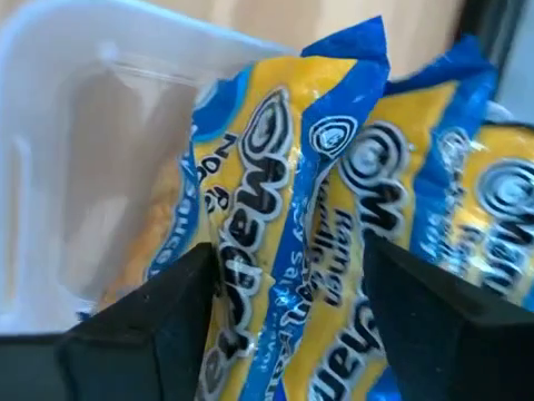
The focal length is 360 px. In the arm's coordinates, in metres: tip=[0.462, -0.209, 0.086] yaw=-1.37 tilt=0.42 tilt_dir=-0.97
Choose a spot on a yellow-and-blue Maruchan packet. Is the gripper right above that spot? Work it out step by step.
Yellow-and-blue Maruchan packet: at (295, 167)
Spot straight below the gripper: (283, 263)
Offset right in the image ≈ -0.002 m
Offset up in the image ≈ 0.030 m
Image right, in the arm's axes = (cos(yaw), sin(yaw)) = (cos(-1.37), sin(-1.37)) = (0.199, -0.980)
Image up, in the arm's axes = (-sin(yaw), cos(yaw)) = (0.980, 0.199)
Move = offset right · image right + offset up · image up = -0.002 · (0.199, -0.980) + 0.030 · (0.980, 0.199) = (0.029, 0.008) m
Goal = tip + move = (0.462, -0.209) + (0.029, 0.008) = (0.491, -0.201) m
Length of the move = √(0.029² + 0.008²) = 0.030 m
Lined up (within 0.02 m)? 0.030 ≥ 0.02, so no
